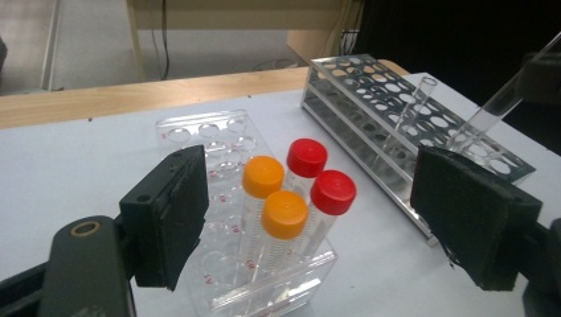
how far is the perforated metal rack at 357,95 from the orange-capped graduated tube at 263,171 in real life 21.2 cm
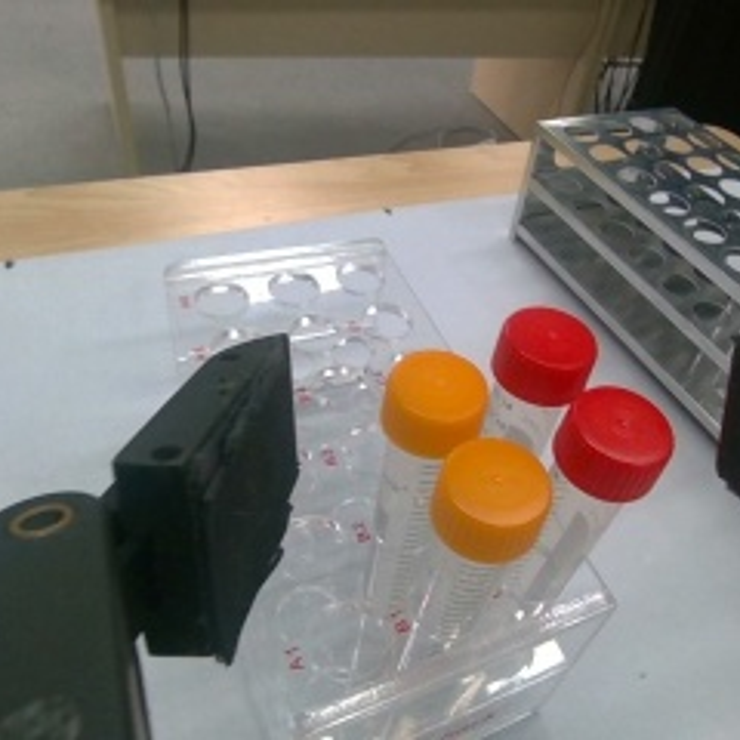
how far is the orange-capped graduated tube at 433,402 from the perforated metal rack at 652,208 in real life 21.4 cm
